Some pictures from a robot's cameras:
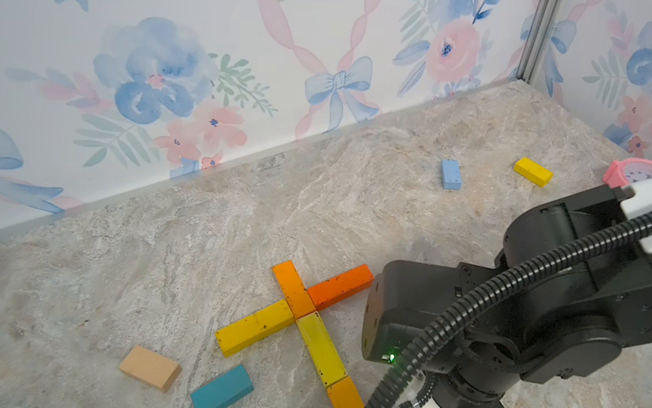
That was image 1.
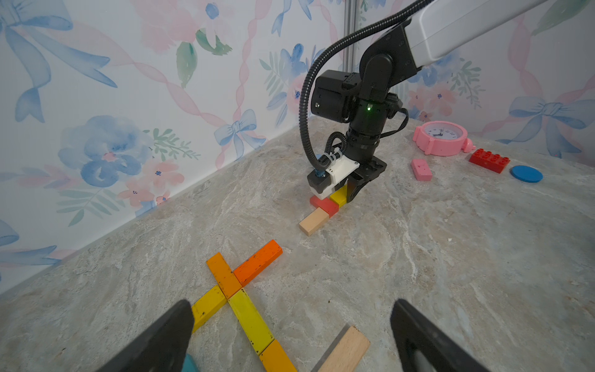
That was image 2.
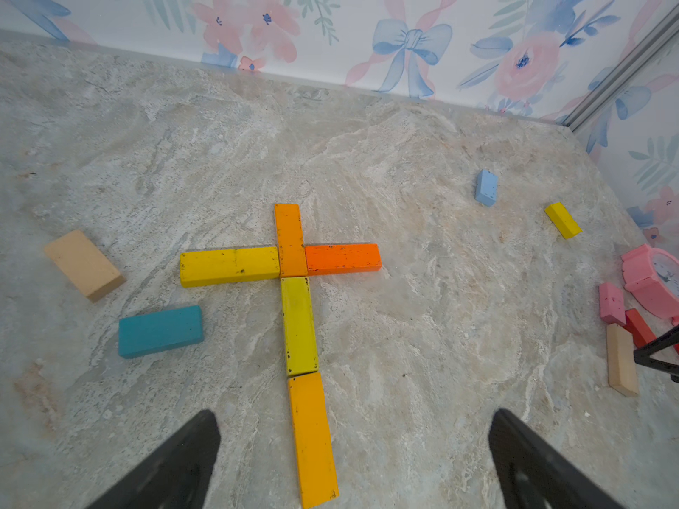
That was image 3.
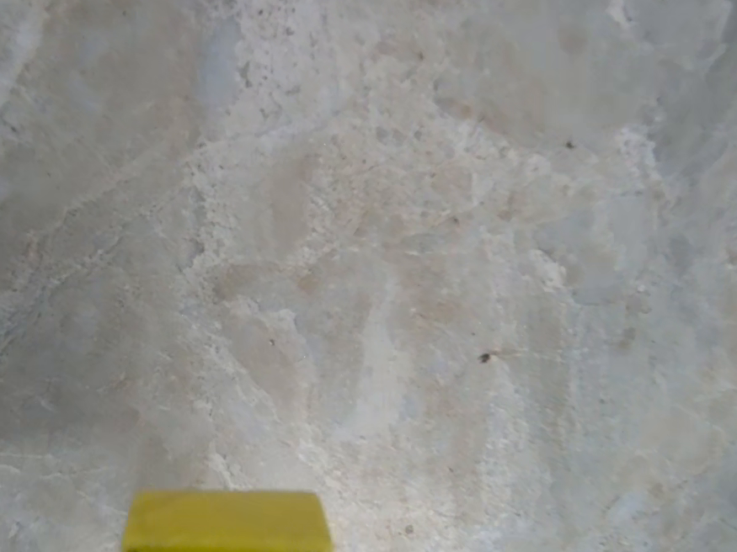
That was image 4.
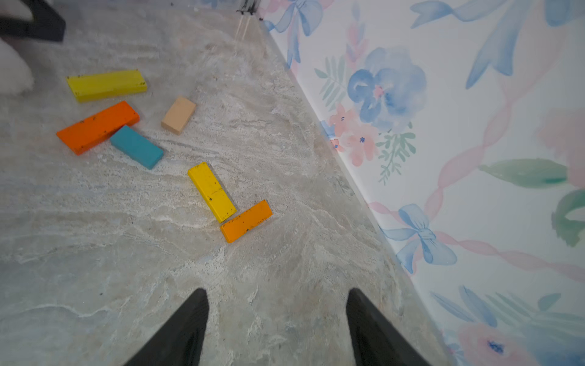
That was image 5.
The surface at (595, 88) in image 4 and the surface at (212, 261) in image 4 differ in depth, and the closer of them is the surface at (212, 261) in image 4.
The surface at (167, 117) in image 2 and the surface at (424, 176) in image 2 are 615 millimeters apart.
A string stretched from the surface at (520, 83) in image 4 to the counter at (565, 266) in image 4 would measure 50 millimeters.
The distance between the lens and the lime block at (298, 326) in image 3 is 276 millimeters.
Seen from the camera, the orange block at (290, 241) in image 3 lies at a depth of 315 millimeters.
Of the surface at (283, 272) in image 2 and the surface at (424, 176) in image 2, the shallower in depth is the surface at (283, 272) in image 2.
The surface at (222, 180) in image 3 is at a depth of 346 millimeters.
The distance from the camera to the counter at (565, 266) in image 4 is 186 millimeters.
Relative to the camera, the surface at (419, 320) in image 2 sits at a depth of 77 millimeters.
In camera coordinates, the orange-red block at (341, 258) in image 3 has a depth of 321 millimeters.
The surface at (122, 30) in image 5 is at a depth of 346 millimeters.
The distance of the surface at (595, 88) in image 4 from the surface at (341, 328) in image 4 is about 96 millimeters.
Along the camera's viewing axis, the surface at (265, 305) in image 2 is 331 millimeters out.
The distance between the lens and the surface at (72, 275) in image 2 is 414 millimeters.
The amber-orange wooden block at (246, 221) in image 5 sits 328 millimeters from the camera.
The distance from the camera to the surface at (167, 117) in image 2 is 494 millimeters.
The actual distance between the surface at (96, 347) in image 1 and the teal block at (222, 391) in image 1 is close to 170 millimeters.
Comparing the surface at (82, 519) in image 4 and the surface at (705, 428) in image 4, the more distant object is the surface at (705, 428) in image 4.
